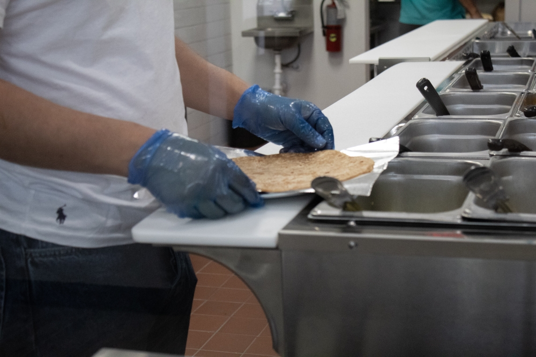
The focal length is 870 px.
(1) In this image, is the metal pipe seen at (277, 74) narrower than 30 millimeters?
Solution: nope
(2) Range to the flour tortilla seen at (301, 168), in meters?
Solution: 1.145 meters
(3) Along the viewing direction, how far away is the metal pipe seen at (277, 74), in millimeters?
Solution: 4127 millimeters
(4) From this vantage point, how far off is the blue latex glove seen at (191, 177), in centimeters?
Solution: 97.9 centimeters
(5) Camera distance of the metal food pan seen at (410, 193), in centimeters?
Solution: 114.7 centimeters
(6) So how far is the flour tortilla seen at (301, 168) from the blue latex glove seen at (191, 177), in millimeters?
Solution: 211 millimeters
